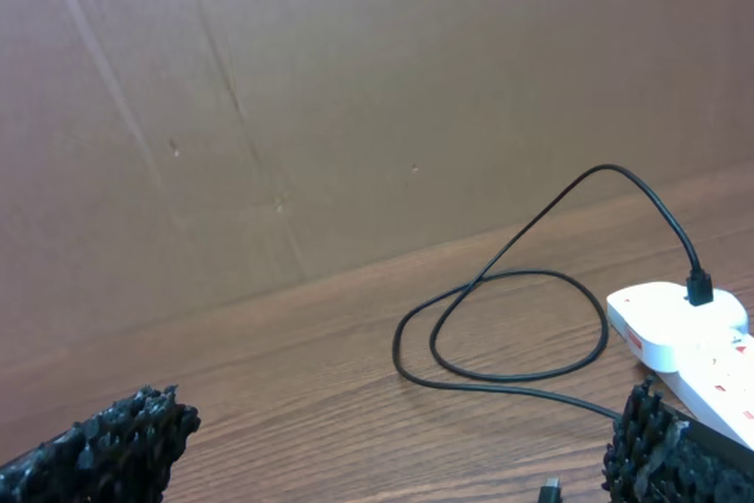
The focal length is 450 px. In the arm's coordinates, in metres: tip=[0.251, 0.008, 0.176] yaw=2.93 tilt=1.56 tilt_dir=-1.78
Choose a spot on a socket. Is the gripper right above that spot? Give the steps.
Socket: pixel (721, 355)
Where the gripper would land: below the picture
Error right in the picture ≈ 0.166 m
Error up in the picture ≈ 0.164 m
Picture right, in the arm's axes = (cos(yaw), sin(yaw)) = (cos(2.93), sin(2.93)) = (-0.978, 0.210)
Picture up, in the arm's axes = (-sin(yaw), cos(yaw)) = (-0.210, -0.978)
Move = error right × picture right + error up × picture up = 0.166 × (-0.978, 0.210) + 0.164 × (-0.210, -0.978) = (-0.197, -0.126) m
Goal = tip + move = (0.251, 0.008) + (-0.197, -0.126) = (0.054, -0.118) m
Length of the move = √((-0.197)² + (-0.126)²) = 0.234 m
Lined up (within 0.02 m)? 0.234 ≥ 0.02, so no
